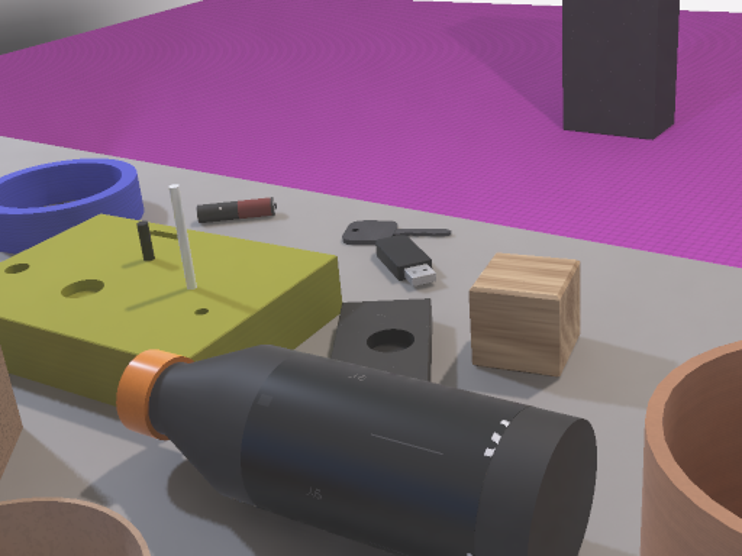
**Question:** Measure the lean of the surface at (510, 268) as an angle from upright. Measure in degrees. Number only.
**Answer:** 90

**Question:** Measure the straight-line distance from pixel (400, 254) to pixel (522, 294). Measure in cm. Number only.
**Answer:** 12.0

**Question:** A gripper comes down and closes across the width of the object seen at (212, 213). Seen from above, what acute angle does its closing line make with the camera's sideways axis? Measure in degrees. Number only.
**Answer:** 88

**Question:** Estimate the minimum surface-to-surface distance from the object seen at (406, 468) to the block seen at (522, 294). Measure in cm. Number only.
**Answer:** 7.3

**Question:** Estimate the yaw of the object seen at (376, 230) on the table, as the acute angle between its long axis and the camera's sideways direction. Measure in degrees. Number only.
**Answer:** 12

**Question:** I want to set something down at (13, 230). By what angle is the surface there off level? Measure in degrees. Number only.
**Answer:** 90

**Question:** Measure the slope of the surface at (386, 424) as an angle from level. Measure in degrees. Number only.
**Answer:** 29

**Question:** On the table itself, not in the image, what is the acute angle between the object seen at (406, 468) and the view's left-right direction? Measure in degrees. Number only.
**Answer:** 31

